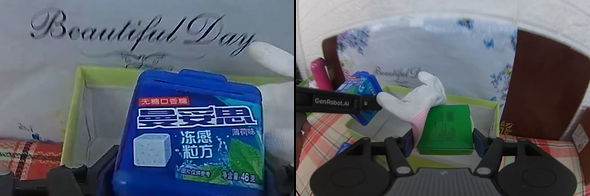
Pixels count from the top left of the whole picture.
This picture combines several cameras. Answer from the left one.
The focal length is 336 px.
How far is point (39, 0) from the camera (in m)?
0.22
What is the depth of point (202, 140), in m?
0.11
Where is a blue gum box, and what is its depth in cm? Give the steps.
Pixel: (195, 148)
Edge pixels: (120, 143), (263, 164)
Apparent size = sqrt((263 - 120)^2 + (164 - 143)^2) = 145 px
Physical size ≈ 5.0 cm
Distance from the camera = focal length * physical size / apparent size = 336 * 5.0 / 145 = 11.6 cm
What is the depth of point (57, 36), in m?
0.24
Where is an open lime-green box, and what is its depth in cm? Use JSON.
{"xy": [74, 111], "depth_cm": 23.0}
